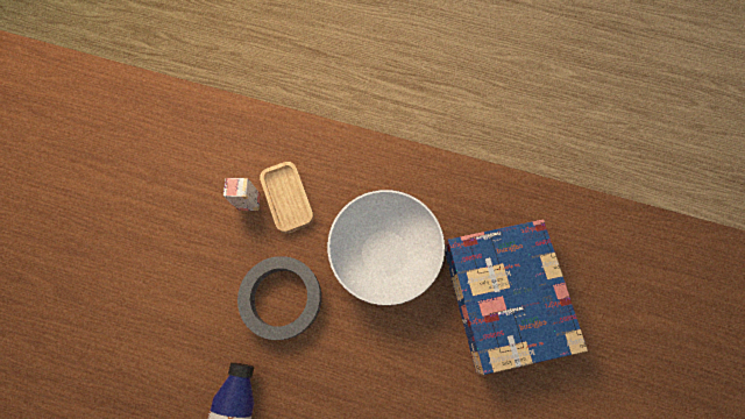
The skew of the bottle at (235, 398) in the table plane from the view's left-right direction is 80 deg.
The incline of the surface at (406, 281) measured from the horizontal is 37 deg.
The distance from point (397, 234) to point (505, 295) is 166 millimeters.
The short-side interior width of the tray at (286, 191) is 43 millimeters.
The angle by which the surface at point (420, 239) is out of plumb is 51 deg.
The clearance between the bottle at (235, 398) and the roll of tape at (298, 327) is 36 millimeters.
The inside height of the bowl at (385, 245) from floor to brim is 55 millimeters.
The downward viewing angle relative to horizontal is 74 deg.
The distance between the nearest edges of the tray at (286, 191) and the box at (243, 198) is 8 millimeters.
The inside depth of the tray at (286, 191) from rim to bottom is 10 millimeters.
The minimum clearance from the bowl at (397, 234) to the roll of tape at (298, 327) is 31 millimeters.
